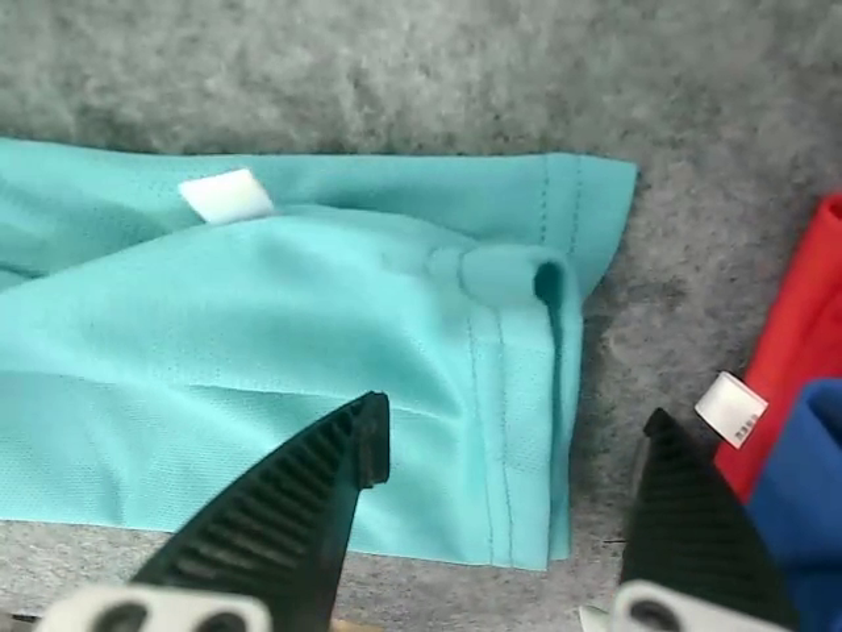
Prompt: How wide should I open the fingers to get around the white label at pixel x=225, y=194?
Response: Around 11 millimeters, I'd say.

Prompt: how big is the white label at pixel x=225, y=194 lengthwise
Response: I'd put the white label at pixel x=225, y=194 at 17 millimeters.

